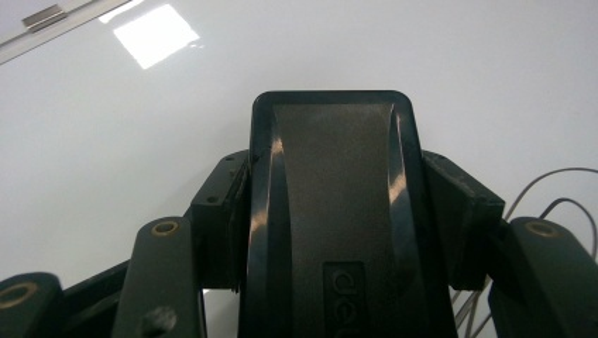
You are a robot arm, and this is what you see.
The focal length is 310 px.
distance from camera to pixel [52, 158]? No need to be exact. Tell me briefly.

13 centimeters.

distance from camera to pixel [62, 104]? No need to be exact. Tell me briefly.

14 centimeters.

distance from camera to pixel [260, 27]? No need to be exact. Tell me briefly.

16 centimeters.

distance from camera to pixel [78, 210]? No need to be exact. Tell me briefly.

12 centimeters.

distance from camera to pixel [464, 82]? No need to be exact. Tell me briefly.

14 centimeters.

